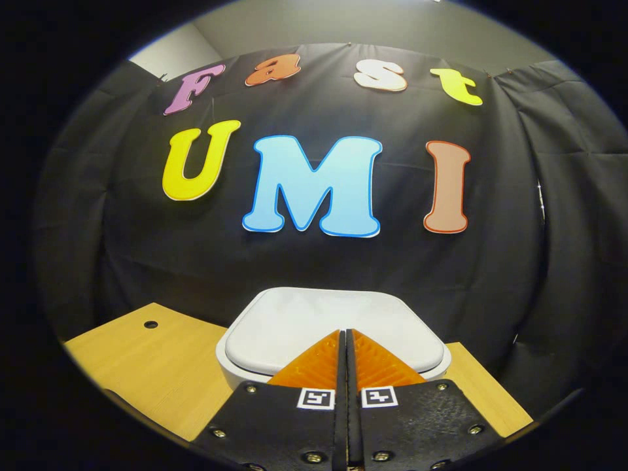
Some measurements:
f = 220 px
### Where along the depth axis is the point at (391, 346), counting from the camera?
Approx. 5.3 inches.

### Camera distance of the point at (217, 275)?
Approx. 22.3 inches.

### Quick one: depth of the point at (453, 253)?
Approx. 19.4 inches.

